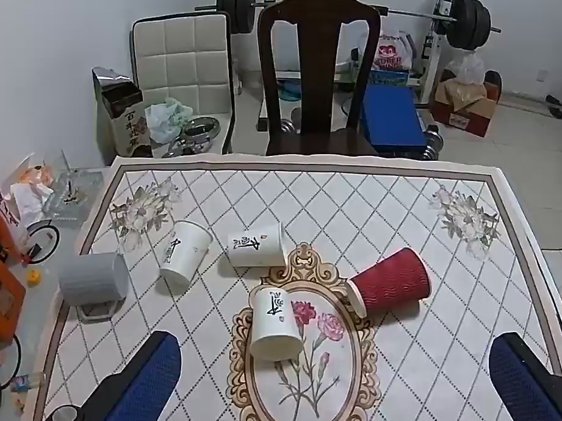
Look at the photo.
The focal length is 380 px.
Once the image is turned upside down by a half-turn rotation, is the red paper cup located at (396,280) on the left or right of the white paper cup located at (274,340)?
left

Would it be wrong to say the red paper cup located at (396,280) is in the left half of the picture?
yes

